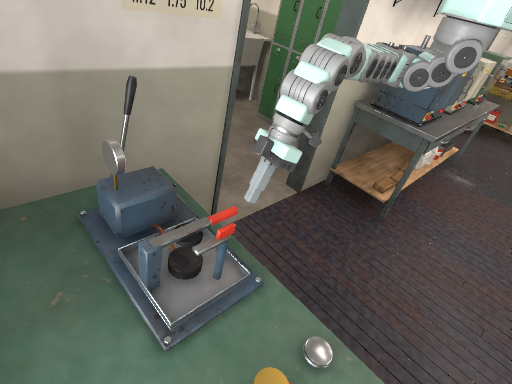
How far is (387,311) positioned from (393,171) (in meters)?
1.633

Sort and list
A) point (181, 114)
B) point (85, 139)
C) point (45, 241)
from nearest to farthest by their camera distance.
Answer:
point (45, 241), point (85, 139), point (181, 114)

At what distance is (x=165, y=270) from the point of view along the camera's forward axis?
78.0 centimetres

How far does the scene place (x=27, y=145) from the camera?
1043 millimetres

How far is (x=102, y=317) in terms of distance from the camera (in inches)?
26.42

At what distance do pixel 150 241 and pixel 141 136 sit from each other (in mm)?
803

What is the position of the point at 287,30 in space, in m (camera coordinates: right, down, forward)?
(0.346, -1.773, 3.307)

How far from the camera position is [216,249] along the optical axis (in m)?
0.872

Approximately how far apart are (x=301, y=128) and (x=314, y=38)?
9.612 feet

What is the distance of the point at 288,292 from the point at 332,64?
0.579m

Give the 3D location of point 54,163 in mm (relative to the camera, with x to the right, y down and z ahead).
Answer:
(-762, -108, 1139)

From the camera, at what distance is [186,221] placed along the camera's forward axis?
2.985 feet

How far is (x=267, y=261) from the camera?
2.031 m

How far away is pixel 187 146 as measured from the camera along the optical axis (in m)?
1.548

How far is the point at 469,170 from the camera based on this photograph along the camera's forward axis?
13.231 ft

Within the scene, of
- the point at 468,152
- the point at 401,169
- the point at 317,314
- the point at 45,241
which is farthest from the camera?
the point at 468,152

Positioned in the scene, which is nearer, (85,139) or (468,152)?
(85,139)

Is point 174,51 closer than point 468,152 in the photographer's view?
Yes

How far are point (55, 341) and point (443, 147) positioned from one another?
4.012 metres

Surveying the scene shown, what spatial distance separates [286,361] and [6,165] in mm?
1097

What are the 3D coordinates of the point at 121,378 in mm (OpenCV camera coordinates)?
(-261, 362, 585)

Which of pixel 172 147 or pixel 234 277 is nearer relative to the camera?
pixel 234 277

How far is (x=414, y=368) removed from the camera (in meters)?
1.632
